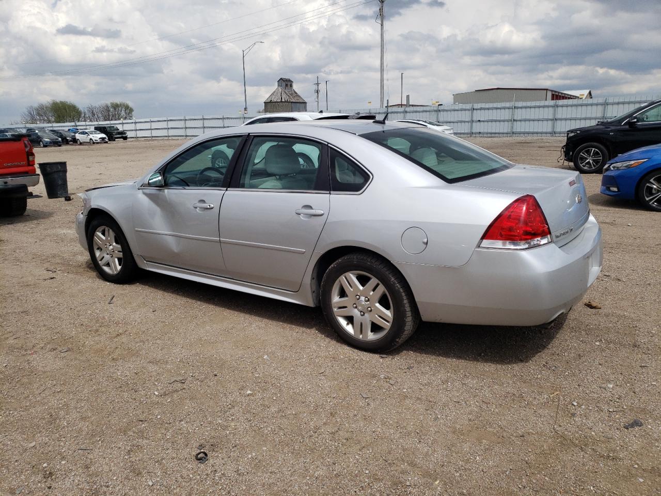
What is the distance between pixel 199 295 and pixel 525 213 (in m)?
3.15

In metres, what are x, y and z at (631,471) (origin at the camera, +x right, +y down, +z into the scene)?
(1.39, 1.03, 2.49)

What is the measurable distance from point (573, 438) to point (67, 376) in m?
3.11

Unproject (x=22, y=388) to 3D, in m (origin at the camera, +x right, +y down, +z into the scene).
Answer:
(-1.97, 0.90, 3.45)

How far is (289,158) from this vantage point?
13.6ft

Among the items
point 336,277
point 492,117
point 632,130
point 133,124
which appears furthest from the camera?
point 133,124

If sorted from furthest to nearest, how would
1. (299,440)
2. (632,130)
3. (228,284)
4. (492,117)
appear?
(492,117)
(632,130)
(228,284)
(299,440)

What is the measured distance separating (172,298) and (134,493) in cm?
270

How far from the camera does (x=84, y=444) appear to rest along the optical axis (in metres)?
2.85

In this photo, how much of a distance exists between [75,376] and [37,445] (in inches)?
30.6

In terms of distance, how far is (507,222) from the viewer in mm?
3127

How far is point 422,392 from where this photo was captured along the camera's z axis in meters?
3.24

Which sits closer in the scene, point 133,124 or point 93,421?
point 93,421

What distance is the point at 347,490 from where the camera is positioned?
8.04 feet

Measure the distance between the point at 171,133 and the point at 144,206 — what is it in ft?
156

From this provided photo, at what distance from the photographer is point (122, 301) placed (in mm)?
4973

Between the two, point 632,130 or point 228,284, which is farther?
point 632,130

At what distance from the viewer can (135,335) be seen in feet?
13.9

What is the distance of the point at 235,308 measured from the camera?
4.73 m

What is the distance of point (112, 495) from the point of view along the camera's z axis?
2.47 m

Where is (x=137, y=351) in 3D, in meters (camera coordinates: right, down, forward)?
(-1.41, 0.76, 3.93)

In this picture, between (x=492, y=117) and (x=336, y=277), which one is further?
(x=492, y=117)

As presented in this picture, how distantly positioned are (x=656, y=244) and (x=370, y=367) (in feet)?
15.3
